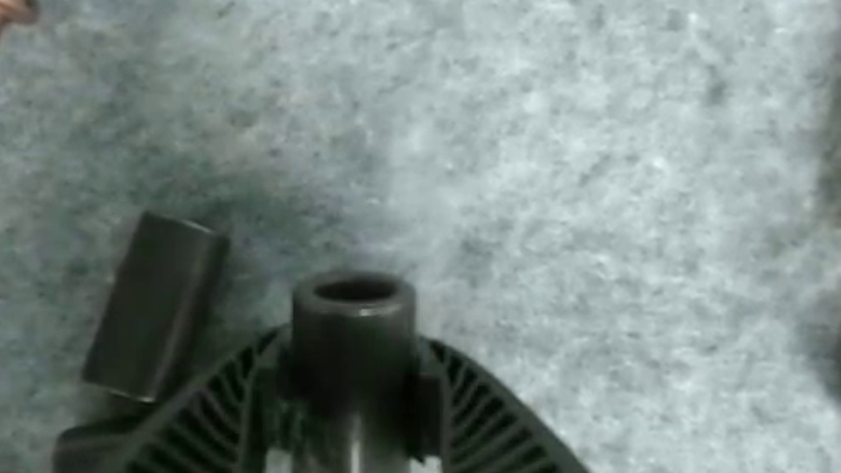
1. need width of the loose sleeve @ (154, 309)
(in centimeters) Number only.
1.7
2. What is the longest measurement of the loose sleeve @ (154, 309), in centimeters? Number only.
3.3
